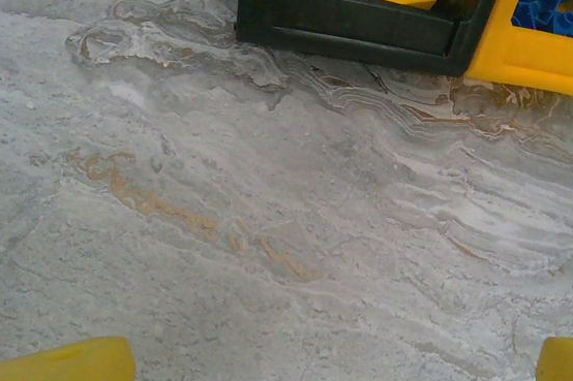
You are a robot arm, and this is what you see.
Ignoring left-right and up-down, how far ahead of the fingers along the gripper's axis is the black bin seen at (x=344, y=27), in inches?
5.4 inches
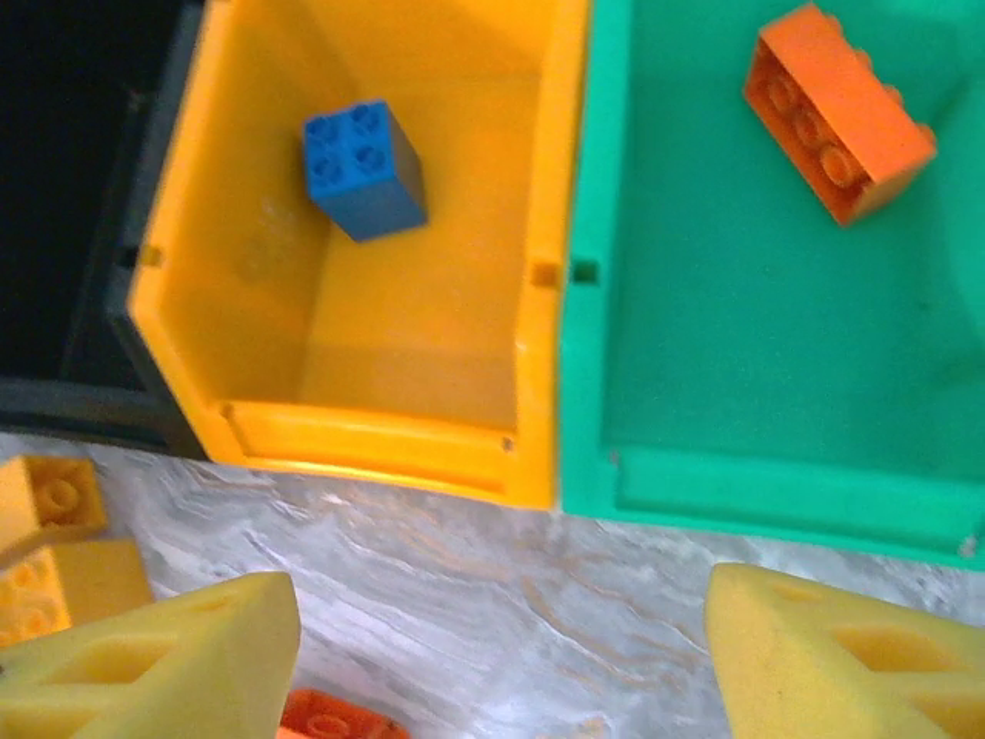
Ignoring left-right and up-down, how far ahead of the fingers along the gripper's axis is the black bin seen at (x=62, y=200), in inches?
7.8 inches
